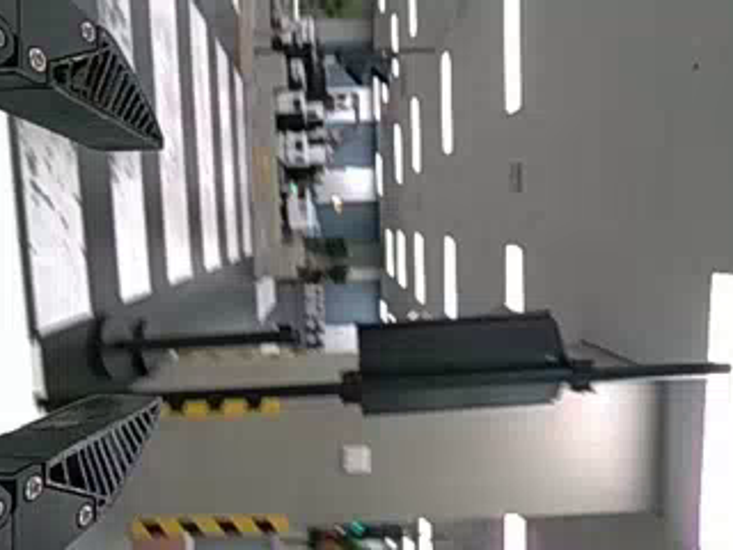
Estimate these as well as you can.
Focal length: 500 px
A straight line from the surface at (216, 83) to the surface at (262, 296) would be 3.40 m long.
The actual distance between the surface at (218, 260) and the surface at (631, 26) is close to 3.62 m.
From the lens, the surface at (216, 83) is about 4.77 m away.
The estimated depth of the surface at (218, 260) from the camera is 4.65 m.
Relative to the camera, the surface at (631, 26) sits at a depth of 2.68 m.
